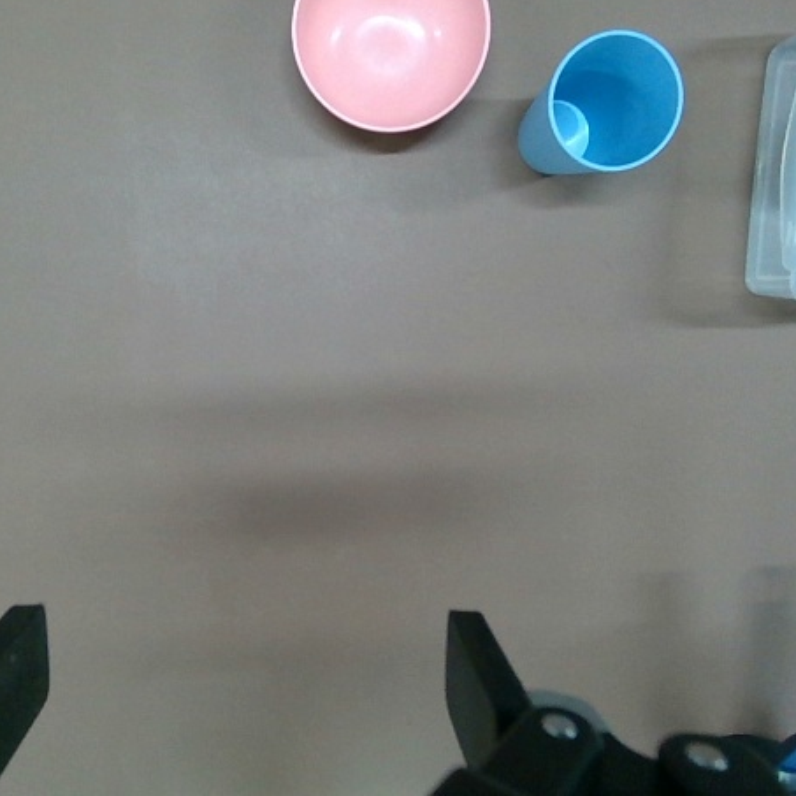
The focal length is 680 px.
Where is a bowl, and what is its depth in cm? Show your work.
Position in the image: (389, 23)
Opposite edges: (292, 42), (489, 42)
Size in the image = 489 - 292 = 197 px
Real size ≈ 13.6 cm
Depth = focal length × real size / size in the image = 680 × 13.6 / 197 = 46.9 cm
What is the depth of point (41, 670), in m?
0.145
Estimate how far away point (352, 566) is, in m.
0.569
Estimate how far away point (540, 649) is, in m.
0.579
